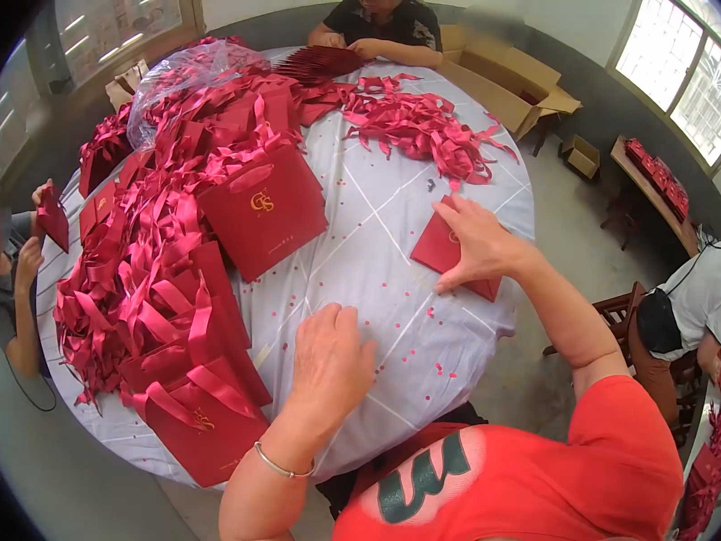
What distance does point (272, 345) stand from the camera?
31.9 cm

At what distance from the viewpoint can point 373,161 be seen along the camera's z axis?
0.485m

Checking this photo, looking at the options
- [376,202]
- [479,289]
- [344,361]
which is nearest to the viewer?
[344,361]

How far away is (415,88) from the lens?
0.669 metres

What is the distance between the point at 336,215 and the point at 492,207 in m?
0.272

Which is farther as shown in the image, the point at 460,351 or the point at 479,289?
the point at 479,289

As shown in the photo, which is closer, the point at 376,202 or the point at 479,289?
the point at 479,289

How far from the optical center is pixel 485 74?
3.835 feet

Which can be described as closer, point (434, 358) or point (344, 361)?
point (344, 361)

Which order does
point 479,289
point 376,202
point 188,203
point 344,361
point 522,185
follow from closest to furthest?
point 344,361
point 188,203
point 479,289
point 376,202
point 522,185

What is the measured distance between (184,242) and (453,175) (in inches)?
17.50

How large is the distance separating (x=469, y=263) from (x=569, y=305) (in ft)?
0.478

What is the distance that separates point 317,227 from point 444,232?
189 mm

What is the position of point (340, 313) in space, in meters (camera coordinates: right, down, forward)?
(-0.021, 0.045, 0.284)

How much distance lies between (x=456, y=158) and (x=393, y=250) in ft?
0.778

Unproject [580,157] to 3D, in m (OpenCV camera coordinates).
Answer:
(1.894, -1.008, 1.700)

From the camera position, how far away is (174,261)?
27.5 cm

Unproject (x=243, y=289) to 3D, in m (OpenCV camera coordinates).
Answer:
(-0.158, 0.025, 0.351)

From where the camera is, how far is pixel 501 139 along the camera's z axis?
56.4cm

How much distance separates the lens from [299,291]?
1.167 feet

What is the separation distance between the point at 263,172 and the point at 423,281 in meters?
0.253

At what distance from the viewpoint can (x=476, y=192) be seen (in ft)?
1.491

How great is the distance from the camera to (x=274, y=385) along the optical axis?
294mm
